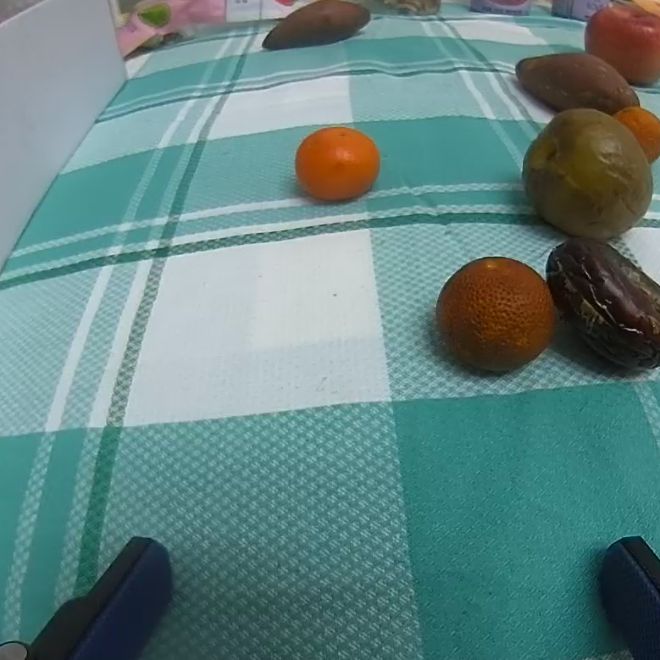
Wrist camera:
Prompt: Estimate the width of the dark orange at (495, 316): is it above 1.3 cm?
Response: Yes

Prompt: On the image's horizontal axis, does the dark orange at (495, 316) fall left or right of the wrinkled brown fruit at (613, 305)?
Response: left

